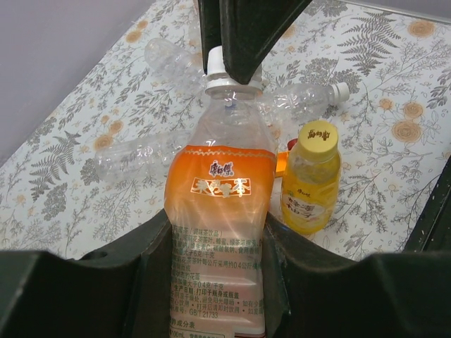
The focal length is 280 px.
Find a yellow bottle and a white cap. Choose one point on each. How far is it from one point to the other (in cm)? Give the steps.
Yellow bottle: pixel (311, 181), depth ≈ 24.2 cm
White cap: pixel (340, 88), depth ≈ 42.1 cm
Gap in the image plane ≈ 17.2 cm
Depth gap = 42.1 − 24.2 = 17.9 cm
Total distance = √(gap in the image plane² + depth gap²) = √(17.2² + 17.9²) = 24.8 cm
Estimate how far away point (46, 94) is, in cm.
60.7
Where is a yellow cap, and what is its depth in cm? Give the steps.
Location: (318, 136)
Edge pixels: (317, 120), (317, 162)
Size in pixels = 162 − 120 = 42 px
True size ≈ 3.2 cm
Depth = focal length × true size / size in pixels = 280 × 3.2 / 42 = 21.3 cm
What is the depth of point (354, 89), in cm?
46.8
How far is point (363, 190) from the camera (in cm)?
39.8
